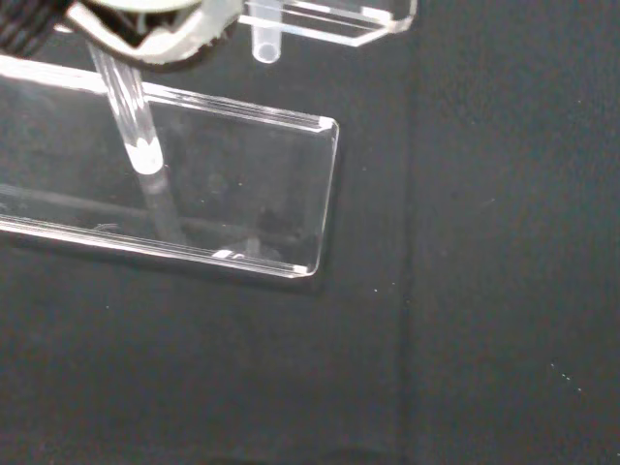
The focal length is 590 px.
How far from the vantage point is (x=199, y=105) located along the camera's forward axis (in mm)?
343

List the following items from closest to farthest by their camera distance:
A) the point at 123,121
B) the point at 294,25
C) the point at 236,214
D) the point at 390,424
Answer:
the point at 294,25 < the point at 123,121 < the point at 390,424 < the point at 236,214

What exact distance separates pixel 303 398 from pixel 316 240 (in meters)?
0.083

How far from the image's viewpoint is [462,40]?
38.3 cm

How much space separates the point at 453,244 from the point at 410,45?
135 millimetres

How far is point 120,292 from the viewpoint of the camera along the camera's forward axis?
0.301 meters

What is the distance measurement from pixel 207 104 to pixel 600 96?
9.71 inches

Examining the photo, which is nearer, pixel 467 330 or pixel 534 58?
pixel 467 330

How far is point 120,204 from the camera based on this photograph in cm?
31.6

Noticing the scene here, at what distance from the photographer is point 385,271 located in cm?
32.2

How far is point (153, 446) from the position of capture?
27.8 centimetres

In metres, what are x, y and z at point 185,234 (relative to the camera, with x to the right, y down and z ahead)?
(-0.068, 0.001, 0.315)

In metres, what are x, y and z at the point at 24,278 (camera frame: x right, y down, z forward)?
(-0.144, 0.023, 0.298)

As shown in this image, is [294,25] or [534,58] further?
[534,58]

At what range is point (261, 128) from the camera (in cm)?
34.3

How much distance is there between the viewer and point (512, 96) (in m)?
0.372

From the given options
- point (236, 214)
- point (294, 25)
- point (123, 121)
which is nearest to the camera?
point (294, 25)

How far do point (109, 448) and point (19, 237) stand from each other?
0.116m

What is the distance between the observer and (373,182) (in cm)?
34.0

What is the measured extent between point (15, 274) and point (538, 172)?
11.55 inches

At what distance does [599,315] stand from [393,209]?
0.412 ft

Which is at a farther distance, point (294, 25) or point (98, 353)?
point (98, 353)

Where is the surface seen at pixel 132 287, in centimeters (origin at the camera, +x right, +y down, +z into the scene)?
(-9.2, 2.7, 30.3)
